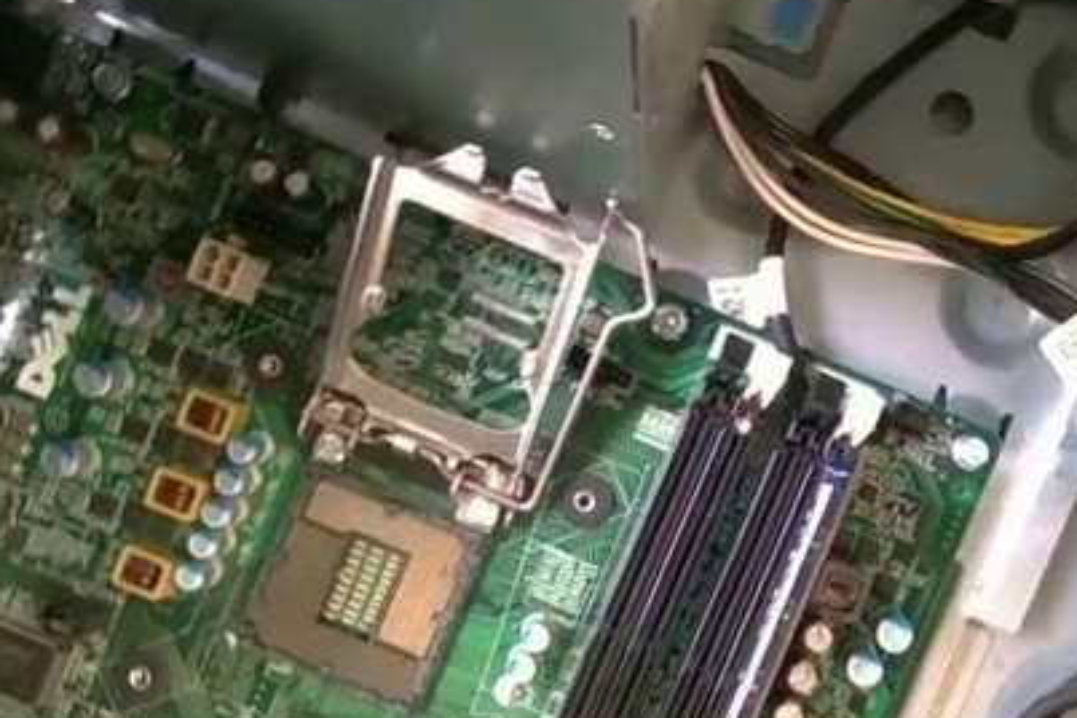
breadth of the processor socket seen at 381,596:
4.0 cm
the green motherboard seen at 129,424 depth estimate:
22.9 cm
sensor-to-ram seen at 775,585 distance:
22.8 cm
